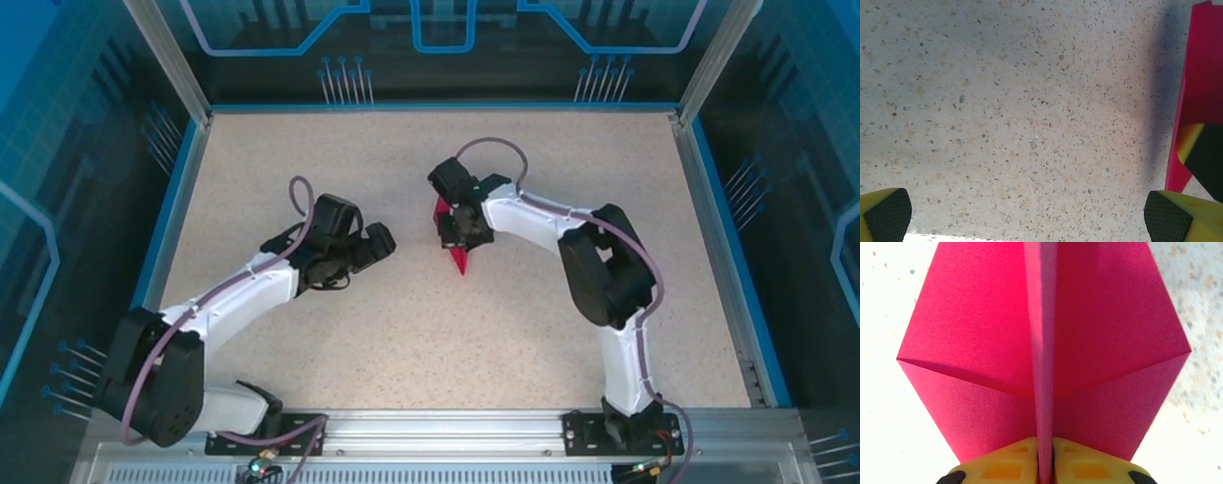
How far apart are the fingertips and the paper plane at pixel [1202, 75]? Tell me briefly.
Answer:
It's 0.20m.
